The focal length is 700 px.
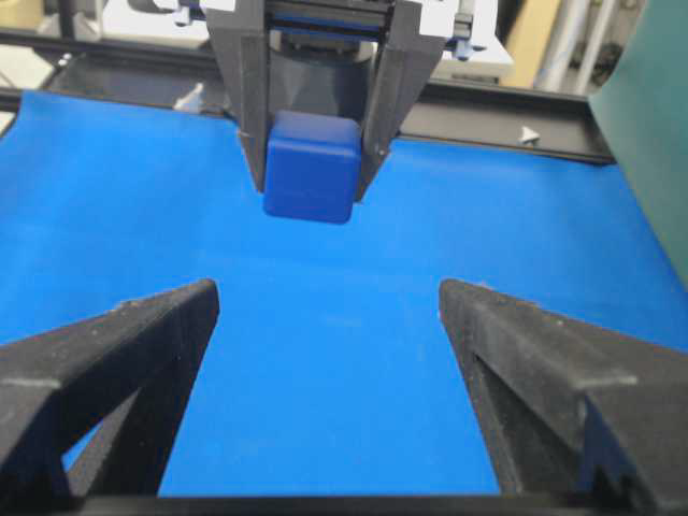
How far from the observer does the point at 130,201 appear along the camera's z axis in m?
0.635

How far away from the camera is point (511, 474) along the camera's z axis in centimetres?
12.8

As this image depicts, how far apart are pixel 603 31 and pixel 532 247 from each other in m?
2.019

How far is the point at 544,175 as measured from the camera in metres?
0.776

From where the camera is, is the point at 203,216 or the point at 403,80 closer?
the point at 403,80

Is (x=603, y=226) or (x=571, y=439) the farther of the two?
(x=603, y=226)

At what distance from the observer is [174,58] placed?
88.5 centimetres

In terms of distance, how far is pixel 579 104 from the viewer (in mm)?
923

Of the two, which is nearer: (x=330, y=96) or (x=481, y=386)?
(x=481, y=386)

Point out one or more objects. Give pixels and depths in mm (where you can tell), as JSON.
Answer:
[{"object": "block", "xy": [312, 167]}, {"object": "black rail", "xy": [504, 113], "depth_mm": 894}]

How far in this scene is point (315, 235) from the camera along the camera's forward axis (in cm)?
63.4

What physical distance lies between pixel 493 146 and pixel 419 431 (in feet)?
1.405

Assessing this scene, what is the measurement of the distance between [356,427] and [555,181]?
0.423 meters

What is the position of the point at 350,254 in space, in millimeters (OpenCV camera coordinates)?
(10, -11, 621)

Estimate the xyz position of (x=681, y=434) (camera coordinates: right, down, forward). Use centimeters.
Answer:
(3.9, 1.9, 7.9)

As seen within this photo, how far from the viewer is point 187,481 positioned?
1.394ft

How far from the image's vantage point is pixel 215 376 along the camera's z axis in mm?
491

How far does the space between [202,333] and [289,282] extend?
43.0cm
